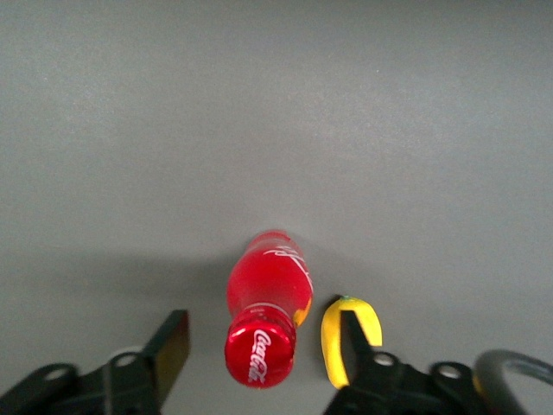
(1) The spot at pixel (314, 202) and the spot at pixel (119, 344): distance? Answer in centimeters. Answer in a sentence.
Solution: Taking depth into account, the spot at pixel (314, 202) and the spot at pixel (119, 344) are 22.4 cm apart.
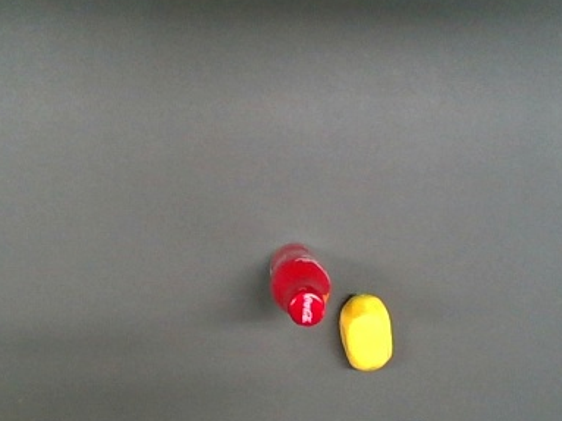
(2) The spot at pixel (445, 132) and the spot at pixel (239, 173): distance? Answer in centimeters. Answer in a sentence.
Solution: Taking depth into account, the spot at pixel (445, 132) and the spot at pixel (239, 173) are 21.7 cm apart.
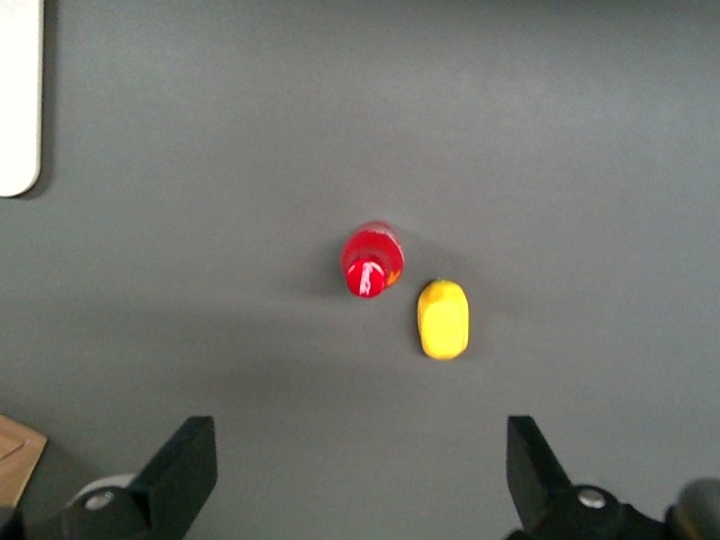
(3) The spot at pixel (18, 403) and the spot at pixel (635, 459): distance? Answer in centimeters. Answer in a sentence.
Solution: Taking depth into account, the spot at pixel (18, 403) and the spot at pixel (635, 459) are 68.0 cm apart.
